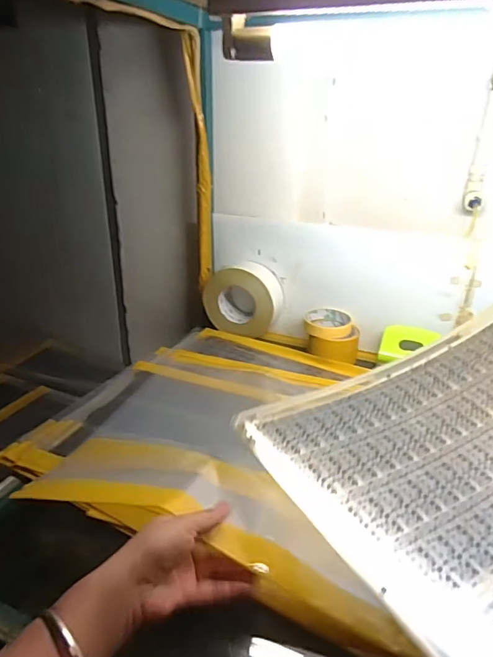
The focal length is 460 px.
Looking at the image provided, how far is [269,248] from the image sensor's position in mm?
863

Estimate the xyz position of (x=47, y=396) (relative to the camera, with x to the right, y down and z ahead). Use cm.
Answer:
(-45.3, 15.5, 104.2)

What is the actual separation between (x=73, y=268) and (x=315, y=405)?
115.6cm

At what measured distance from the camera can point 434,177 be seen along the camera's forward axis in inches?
35.02

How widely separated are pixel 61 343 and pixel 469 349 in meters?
1.18

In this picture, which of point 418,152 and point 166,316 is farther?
point 166,316

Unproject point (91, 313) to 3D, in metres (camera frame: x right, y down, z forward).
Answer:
(-0.459, -0.045, 1.355)

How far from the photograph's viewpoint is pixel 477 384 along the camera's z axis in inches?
15.43

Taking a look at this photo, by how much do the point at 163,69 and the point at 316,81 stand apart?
0.29m

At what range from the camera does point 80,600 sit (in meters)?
0.31

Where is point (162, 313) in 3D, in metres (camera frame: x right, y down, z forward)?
(-0.200, -0.035, 1.096)

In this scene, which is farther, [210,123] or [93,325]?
[93,325]

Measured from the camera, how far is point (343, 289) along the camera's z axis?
85.1cm

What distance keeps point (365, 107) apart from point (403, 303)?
40.9 cm

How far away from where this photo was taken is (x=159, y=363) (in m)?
0.79

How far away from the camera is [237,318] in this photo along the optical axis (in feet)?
2.99

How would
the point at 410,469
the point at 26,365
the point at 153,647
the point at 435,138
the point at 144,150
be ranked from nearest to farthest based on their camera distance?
the point at 410,469 < the point at 153,647 < the point at 435,138 < the point at 144,150 < the point at 26,365

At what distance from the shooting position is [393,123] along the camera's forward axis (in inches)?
35.31

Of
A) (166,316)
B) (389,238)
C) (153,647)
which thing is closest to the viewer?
(153,647)

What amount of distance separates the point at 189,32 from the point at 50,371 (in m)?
0.94

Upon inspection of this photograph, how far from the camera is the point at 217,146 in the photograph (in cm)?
83.2

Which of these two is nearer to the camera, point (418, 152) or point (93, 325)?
point (418, 152)

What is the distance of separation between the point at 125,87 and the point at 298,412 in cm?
84.4
